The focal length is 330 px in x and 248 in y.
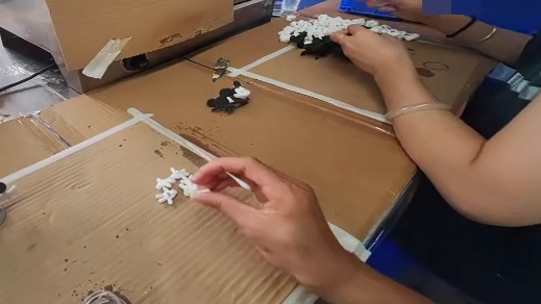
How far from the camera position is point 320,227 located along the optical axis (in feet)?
0.961

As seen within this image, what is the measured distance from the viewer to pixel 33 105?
1.416 ft

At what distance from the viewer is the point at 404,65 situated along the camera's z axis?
0.518 meters

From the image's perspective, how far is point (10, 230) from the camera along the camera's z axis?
302 mm

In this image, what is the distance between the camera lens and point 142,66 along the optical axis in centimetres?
50.4

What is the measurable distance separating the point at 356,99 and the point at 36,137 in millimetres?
488

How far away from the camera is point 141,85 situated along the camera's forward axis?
509mm

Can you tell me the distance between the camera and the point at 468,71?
0.680 meters

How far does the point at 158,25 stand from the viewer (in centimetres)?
44.5

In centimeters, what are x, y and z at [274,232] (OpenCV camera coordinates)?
(-0.3, 7.0, 28.0)

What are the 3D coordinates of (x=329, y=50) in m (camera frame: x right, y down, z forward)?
(0.115, -0.249, 0.647)

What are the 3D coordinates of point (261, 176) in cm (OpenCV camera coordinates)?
(-0.9, 2.3, 27.9)

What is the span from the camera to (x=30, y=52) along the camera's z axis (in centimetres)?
54.4
